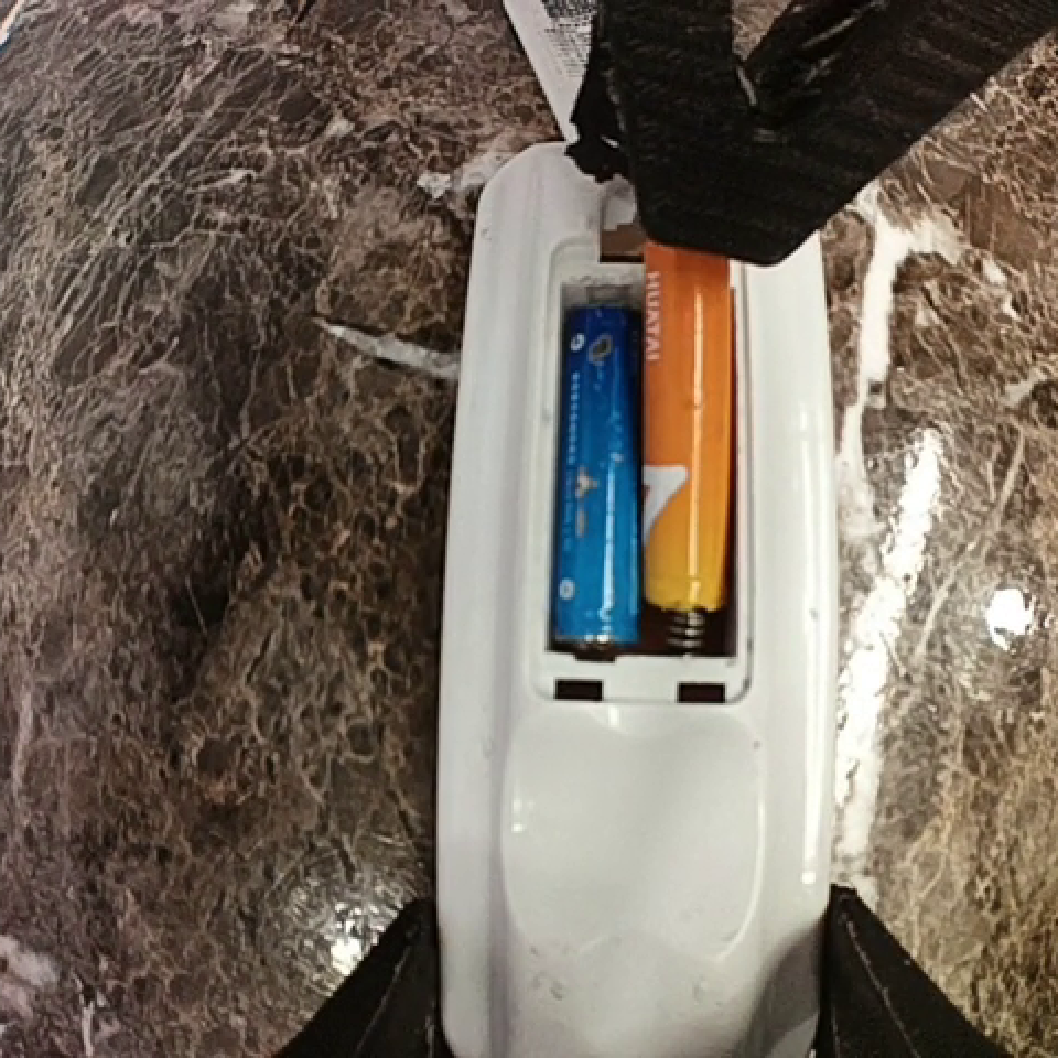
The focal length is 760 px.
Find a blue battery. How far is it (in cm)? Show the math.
Pixel: (600, 408)
Endpoints: (597, 307), (597, 644)
Size in the image = 644 - 307 = 337 px
Physical size ~ 4.1 cm
Distance from the camera = focal length * physical size / size in the image = 760 * 4.1 / 337 = 9.2 cm
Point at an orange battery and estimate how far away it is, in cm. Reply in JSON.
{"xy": [688, 331], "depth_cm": 8.3}
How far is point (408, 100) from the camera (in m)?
0.120
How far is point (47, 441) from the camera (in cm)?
10.6
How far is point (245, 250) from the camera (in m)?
0.113
